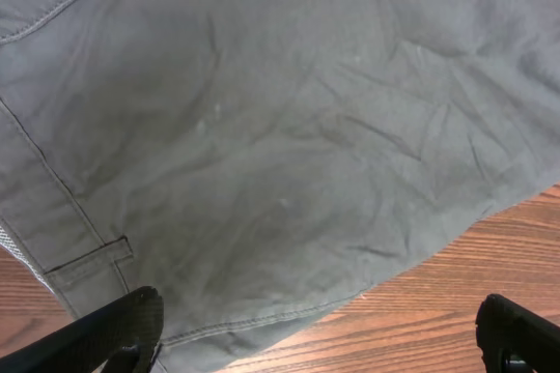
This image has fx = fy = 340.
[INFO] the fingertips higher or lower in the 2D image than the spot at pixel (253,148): lower
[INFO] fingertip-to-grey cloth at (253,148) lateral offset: left 4 centimeters
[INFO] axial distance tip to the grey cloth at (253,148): 13 centimeters
